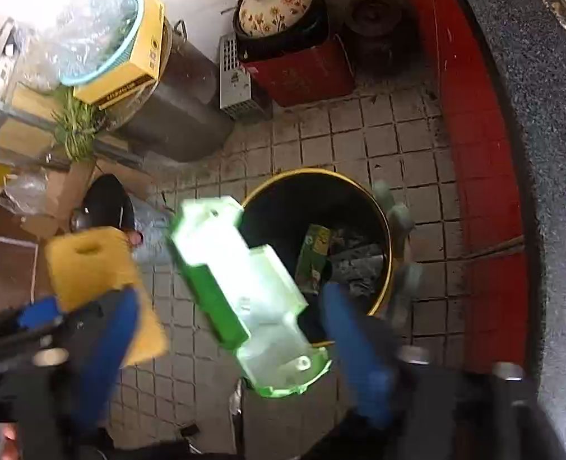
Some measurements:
I want to know how far the spot at pixel 393,231 is from the camera.
[A] 475 millimeters
[B] 315 millimeters
[C] 209 millimeters
Answer: [A] 475 millimeters
please estimate depth for the sponge @ 89,268
[A] 144 millimeters
[B] 95 millimeters
[C] 218 millimeters
[D] 329 millimeters
Answer: [C] 218 millimeters
I'd like the distance from the camera to the spot at pixel 33,124.
[A] 1306 millimeters
[B] 398 millimeters
[C] 879 millimeters
[D] 592 millimeters
Answer: [C] 879 millimeters
Identify whichever of the spot at pixel 143,75 and the spot at pixel 234,102 lies farther from the camera.
[A] the spot at pixel 143,75
[B] the spot at pixel 234,102
Answer: [B] the spot at pixel 234,102
Say the depth of the spot at pixel 392,222.
[A] 469 millimeters
[B] 930 millimeters
Answer: [A] 469 millimeters
Kindly provide the distance between the spot at pixel 234,102 and the sponge @ 89,268.
[A] 879 millimeters
[B] 268 millimeters
[C] 398 millimeters
[D] 591 millimeters
Answer: [A] 879 millimeters
Along the viewing direction, how far away is the spot at pixel 165,47?
[A] 1583 millimeters
[B] 797 millimeters
Answer: [B] 797 millimeters
In this picture, how far from the camera is the spot at pixel 311,161?
[A] 1031 millimeters
[B] 673 millimeters
Answer: [A] 1031 millimeters
